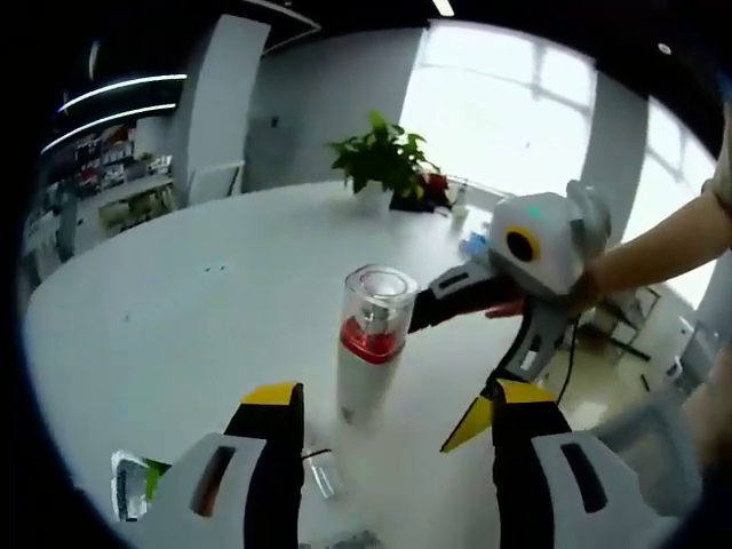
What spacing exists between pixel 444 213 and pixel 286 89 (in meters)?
2.71

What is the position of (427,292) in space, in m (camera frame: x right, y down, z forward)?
(0.032, 0.009, 0.205)

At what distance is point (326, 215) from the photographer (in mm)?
778

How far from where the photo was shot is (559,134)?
1401 millimetres

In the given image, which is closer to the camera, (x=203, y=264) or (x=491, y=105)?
(x=203, y=264)

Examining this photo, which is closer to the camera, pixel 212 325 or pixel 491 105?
pixel 212 325

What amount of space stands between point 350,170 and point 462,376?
2.400 feet

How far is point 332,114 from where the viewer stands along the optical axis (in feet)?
6.85

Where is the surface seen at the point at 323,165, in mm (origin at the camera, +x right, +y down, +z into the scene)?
(-731, -1274, 2370)

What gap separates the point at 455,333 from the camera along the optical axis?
14.81 inches

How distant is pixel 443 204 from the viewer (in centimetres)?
131.2

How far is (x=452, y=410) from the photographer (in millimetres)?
251

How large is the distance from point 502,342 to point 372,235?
0.46 meters

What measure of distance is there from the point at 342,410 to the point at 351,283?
12.7cm

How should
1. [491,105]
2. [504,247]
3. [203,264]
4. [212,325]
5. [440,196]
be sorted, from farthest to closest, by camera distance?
[491,105], [440,196], [203,264], [212,325], [504,247]

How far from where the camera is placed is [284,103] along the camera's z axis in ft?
7.09

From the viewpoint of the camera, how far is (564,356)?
0.36 metres

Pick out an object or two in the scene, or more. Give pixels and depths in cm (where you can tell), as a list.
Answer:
- skincare bottle (373,343): 14.8 cm
- white table (193,309): 28.8 cm
- green packet (137,480)
- potted plant (383,160): 77.7 cm
